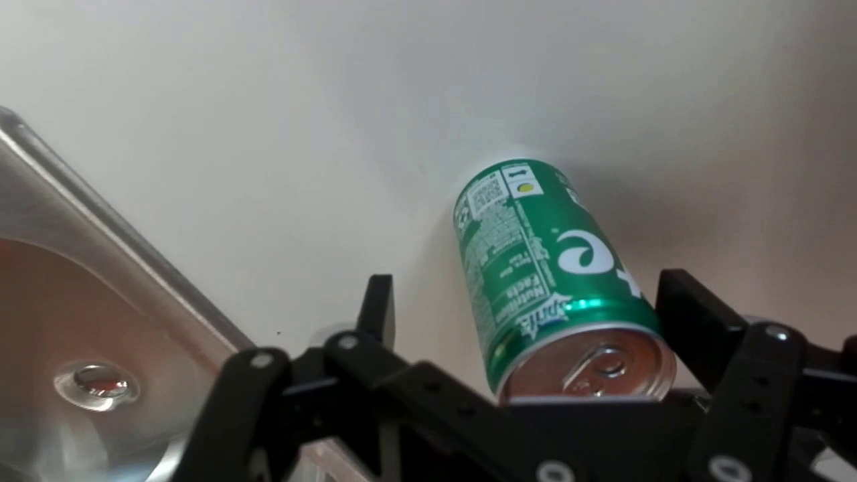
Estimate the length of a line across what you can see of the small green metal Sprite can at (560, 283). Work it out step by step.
True size ~ 5.0 cm
Endpoints: (471, 303), (626, 270)
Apparent size = sqrt((626 - 471)**2 + (303 - 270)**2) = 158 px
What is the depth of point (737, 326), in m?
0.125
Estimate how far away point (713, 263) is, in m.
0.240
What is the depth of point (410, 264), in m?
0.226
